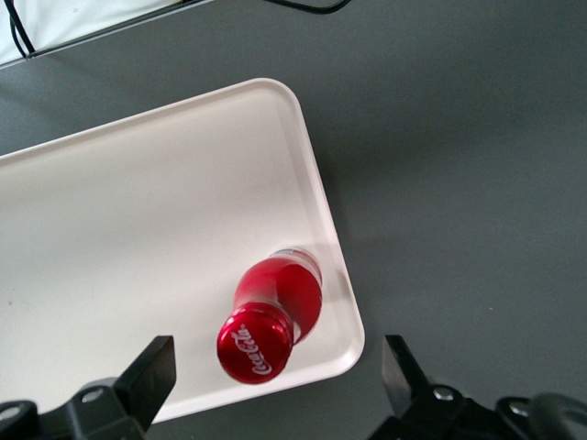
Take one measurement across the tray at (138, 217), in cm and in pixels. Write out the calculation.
Physical span ≈ 26.7 cm
Edge pixels: (113, 123), (194, 410)
Span in the image = √((194 - 113)² + (410 - 123)²) = 298 px
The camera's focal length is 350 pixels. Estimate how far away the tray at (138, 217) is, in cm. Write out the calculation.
Distance = focal length × physical span / span in the image = 350 × 26.7 / 298 = 31.4 cm
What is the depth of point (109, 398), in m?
0.101
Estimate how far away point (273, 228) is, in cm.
31.1
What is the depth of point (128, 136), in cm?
31.7
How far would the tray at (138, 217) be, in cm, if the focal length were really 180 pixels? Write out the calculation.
Distance = focal length × physical span / span in the image = 180 × 26.7 / 298 = 16.1 cm
